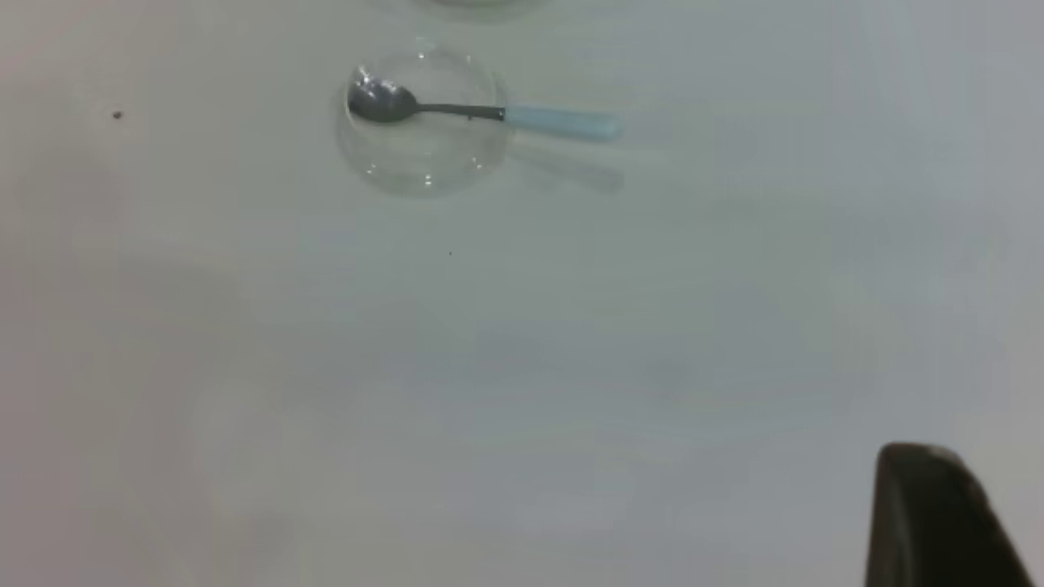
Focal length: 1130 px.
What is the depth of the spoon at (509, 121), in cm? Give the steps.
Physical size ≈ 13.2 cm
Edges: (348, 90), (609, 141)
Apparent size = √((609 − 348)² + (141 − 90)²) = 266 px
Distance = focal length × physical size / apparent size = 1130 × 13.2 / 266 = 56.1 cm
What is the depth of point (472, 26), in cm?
59.6
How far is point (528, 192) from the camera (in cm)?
54.2
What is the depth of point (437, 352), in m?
0.497
